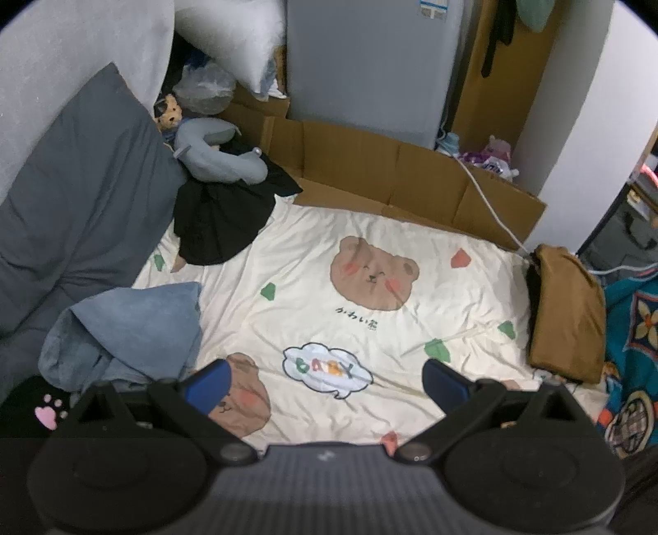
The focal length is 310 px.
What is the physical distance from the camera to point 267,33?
0.389 meters

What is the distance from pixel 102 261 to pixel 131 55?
0.376m

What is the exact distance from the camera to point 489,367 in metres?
0.477

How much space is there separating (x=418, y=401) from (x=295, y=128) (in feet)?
1.823

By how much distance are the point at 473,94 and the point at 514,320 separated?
0.455 m

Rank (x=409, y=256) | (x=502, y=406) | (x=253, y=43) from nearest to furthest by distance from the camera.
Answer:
(x=502, y=406) → (x=253, y=43) → (x=409, y=256)

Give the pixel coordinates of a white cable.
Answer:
(477, 187)

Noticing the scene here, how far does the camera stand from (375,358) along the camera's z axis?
19.15 inches

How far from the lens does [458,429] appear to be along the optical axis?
0.208 feet

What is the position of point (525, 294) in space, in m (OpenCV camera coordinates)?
(0.378, 0.030, 0.512)

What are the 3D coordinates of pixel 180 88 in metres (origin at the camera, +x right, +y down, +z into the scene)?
(-0.321, -0.402, 0.492)

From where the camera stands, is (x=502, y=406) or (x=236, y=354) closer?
(x=502, y=406)

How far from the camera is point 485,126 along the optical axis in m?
0.530

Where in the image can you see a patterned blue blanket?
(633,354)

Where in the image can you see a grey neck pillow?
(221, 157)

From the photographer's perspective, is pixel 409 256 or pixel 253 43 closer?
pixel 253 43

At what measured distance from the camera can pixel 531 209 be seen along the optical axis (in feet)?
1.511

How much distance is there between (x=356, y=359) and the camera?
48.5 centimetres

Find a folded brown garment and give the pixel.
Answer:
(568, 313)

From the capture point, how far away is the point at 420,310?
51.8 centimetres

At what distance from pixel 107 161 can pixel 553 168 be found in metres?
0.744

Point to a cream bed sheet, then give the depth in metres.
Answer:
(432, 268), 0.551 metres

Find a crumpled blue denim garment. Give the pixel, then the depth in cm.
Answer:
(119, 333), 41.6 cm
